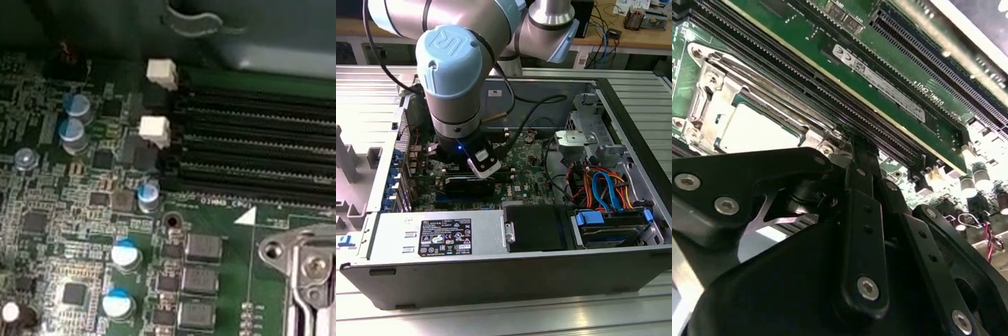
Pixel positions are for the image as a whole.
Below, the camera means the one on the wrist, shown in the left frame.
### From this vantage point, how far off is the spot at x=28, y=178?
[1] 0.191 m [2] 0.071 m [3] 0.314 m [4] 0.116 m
[1]

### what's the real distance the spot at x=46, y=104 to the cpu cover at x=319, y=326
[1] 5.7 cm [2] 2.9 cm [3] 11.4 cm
[3]

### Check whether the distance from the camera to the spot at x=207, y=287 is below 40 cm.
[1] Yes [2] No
[1]

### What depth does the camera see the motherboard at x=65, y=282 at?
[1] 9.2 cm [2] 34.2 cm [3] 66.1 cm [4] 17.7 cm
[4]

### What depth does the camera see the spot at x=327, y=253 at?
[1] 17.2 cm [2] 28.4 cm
[1]

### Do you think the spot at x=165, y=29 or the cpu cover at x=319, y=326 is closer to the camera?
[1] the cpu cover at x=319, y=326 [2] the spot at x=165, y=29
[1]

